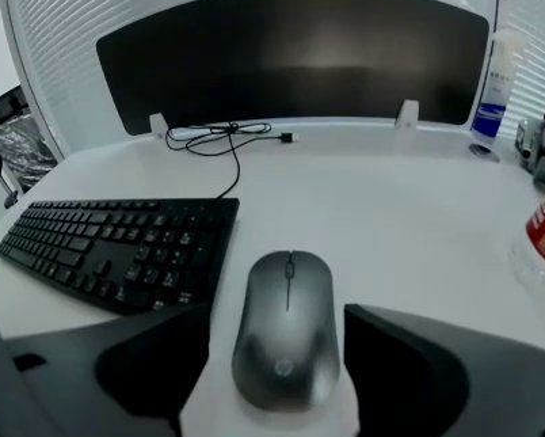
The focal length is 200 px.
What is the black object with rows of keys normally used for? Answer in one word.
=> Typing
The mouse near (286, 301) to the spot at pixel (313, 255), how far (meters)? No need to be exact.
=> 0.05 m.
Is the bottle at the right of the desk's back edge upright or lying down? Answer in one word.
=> Upright
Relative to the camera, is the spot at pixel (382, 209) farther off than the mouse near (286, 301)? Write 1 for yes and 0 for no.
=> 1
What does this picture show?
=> A white desk with a black keyboard, a computer mouse, a coiled cable and a dark panel at the back, with dark gripper fingers at the bottom edge.
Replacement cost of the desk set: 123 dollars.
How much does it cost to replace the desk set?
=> 123 dollars
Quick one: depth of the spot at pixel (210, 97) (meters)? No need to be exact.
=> 0.36 m.
